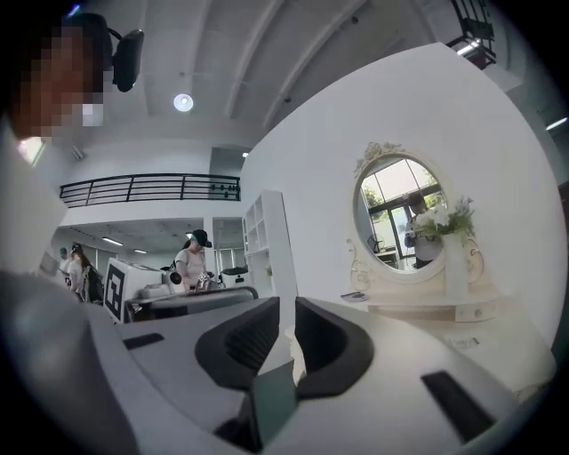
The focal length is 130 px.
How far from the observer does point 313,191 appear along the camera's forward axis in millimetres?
1043

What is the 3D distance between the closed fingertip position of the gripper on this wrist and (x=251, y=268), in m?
1.937

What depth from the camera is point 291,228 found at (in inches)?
53.75

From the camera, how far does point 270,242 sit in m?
1.343

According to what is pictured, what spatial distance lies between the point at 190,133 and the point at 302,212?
4817 mm

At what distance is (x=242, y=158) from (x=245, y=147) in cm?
41.1

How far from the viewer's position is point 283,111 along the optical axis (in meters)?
3.823

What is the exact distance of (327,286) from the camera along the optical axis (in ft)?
2.988

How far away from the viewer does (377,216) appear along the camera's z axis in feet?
2.036

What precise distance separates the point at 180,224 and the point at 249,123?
427.4 cm

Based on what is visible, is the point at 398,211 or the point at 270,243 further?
the point at 270,243

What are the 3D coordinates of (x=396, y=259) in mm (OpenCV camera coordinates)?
(529, 141, 529)

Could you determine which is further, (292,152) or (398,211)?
(292,152)

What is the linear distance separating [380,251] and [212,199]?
12.219 ft

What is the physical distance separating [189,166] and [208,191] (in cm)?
101.4

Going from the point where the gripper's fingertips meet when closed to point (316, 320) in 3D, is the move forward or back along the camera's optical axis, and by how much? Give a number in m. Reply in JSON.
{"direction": "back", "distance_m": 0.029}

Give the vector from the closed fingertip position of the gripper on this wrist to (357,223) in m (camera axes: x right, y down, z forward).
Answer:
(0.407, -0.093, 0.585)

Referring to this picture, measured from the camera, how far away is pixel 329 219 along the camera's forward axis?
2.953 ft

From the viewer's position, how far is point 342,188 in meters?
0.792

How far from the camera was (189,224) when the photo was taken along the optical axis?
315.5cm

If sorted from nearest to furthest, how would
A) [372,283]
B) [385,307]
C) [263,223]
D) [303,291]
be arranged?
[385,307] < [372,283] < [303,291] < [263,223]

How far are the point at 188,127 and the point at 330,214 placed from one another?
5.247m

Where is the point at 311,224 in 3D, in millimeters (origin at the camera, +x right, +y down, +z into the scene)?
(207, -51, 1072)

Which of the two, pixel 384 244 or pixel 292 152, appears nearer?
pixel 384 244

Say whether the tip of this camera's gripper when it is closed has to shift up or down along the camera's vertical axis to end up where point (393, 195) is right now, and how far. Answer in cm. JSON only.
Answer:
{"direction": "up", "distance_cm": 22.9}

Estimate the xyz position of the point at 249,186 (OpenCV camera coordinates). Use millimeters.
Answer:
(-820, -992, 2830)

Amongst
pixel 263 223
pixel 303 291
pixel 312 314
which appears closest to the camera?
pixel 312 314
